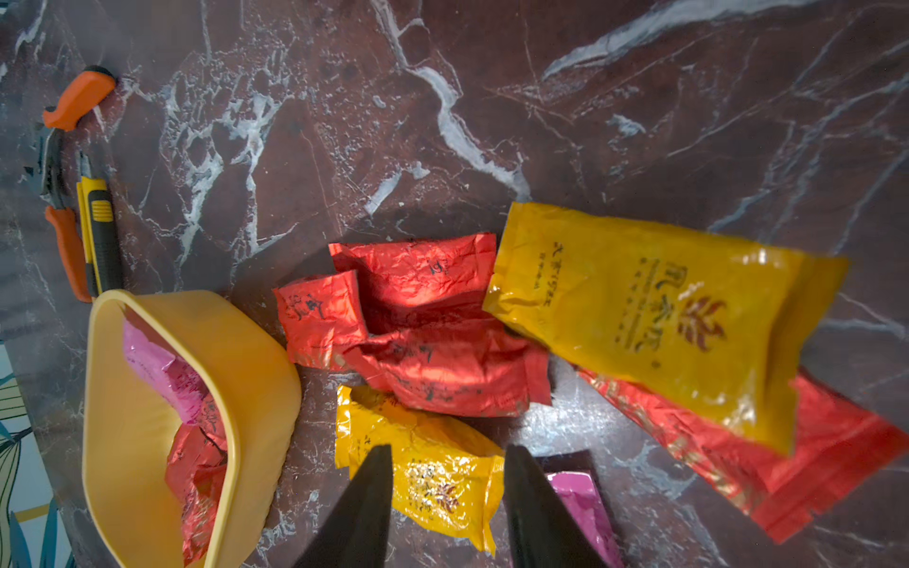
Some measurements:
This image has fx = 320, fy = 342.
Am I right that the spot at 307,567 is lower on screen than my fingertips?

Yes.

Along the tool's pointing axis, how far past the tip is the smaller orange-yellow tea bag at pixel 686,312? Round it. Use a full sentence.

The along-axis distance from the fingertips to the smaller orange-yellow tea bag at pixel 686,312 works out to 0.02 m.

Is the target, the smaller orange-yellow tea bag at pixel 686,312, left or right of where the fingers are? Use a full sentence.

The lateral correction needed for the smaller orange-yellow tea bag at pixel 686,312 is to the right.

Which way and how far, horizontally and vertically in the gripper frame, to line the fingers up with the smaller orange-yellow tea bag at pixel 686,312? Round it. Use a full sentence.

The in-plane displacement from the gripper axis to the smaller orange-yellow tea bag at pixel 686,312 amounts to 0.07 m right and 0.04 m up.

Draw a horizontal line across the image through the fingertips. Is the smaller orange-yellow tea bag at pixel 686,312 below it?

No.

